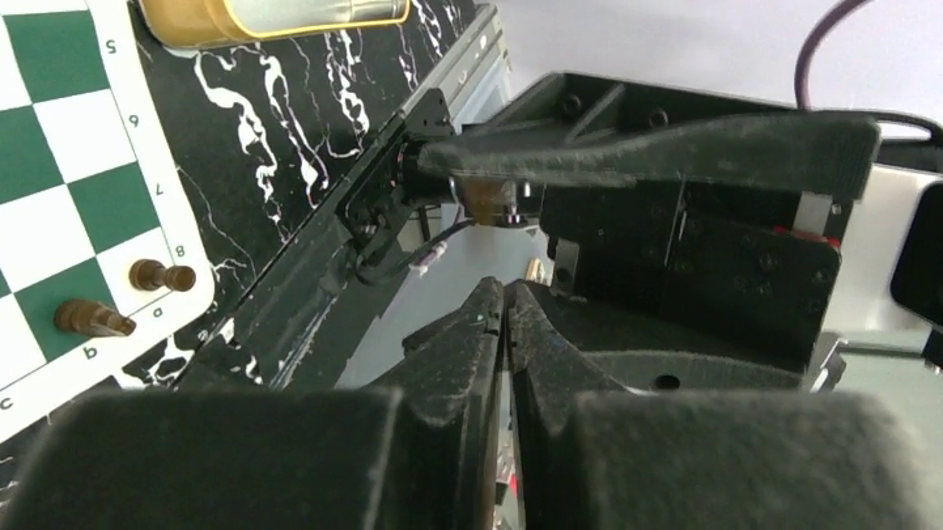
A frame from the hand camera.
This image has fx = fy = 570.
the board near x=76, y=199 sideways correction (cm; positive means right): -20
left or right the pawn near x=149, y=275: left
